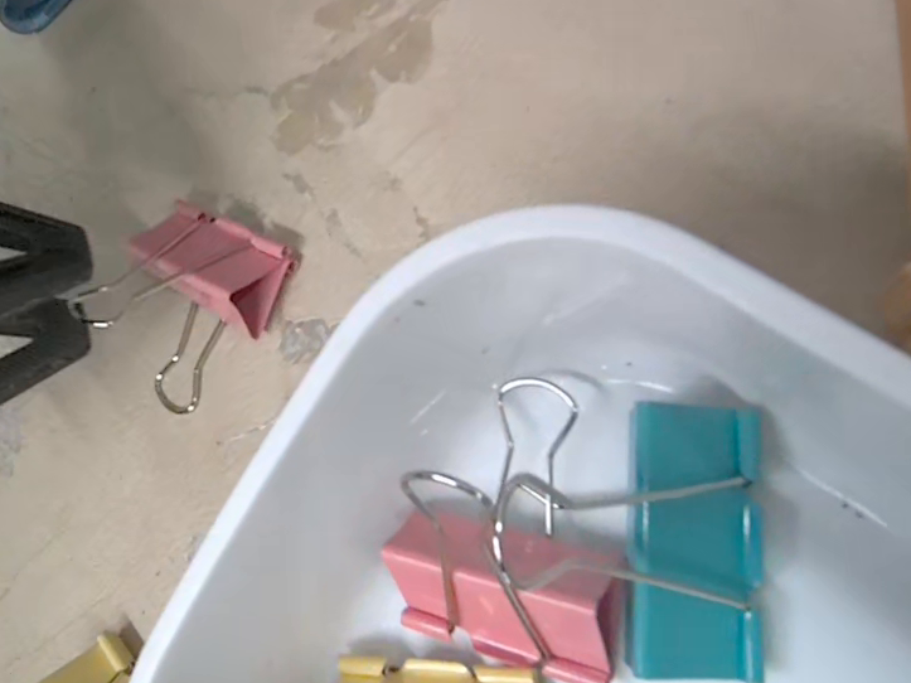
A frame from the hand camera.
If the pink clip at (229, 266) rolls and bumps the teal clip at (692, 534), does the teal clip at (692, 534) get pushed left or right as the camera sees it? Right
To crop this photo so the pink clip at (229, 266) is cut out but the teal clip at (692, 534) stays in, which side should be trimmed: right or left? Left
